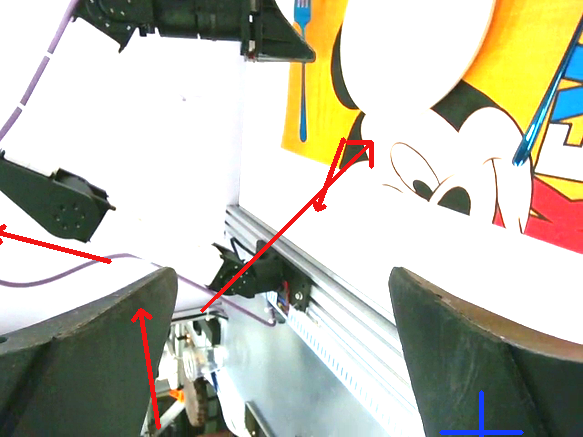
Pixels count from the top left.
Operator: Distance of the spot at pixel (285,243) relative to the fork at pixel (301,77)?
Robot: 29.2 centimetres
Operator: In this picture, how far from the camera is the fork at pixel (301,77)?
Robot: 57.6 centimetres
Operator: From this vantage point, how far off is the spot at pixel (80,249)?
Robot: 79.5 centimetres
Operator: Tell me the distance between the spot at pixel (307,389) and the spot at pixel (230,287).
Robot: 23.6 centimetres
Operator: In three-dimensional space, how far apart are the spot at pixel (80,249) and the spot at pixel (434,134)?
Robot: 76.9 centimetres
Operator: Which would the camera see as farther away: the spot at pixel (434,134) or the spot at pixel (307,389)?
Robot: The spot at pixel (307,389)
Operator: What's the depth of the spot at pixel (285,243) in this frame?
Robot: 67.3 centimetres
